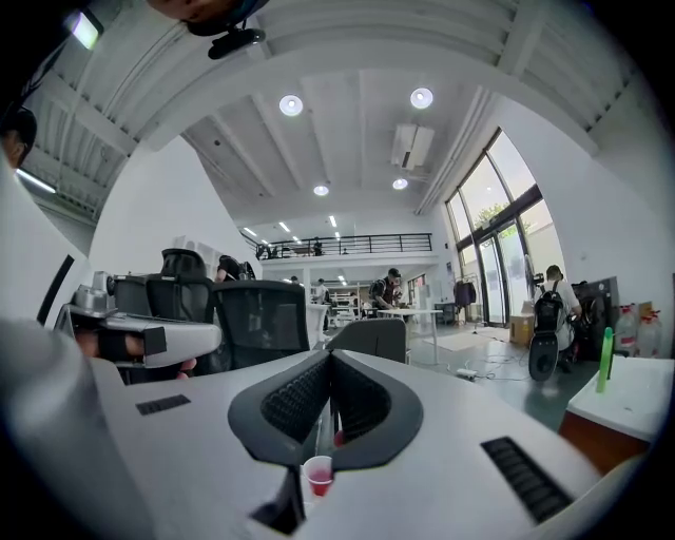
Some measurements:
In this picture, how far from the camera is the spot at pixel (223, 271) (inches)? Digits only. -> 67
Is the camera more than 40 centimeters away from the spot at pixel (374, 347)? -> Yes.
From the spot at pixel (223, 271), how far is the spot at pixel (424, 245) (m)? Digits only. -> 5.78
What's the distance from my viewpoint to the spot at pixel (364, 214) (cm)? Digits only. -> 555
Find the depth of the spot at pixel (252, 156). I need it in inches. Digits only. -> 147
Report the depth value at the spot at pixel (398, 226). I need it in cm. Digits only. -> 538
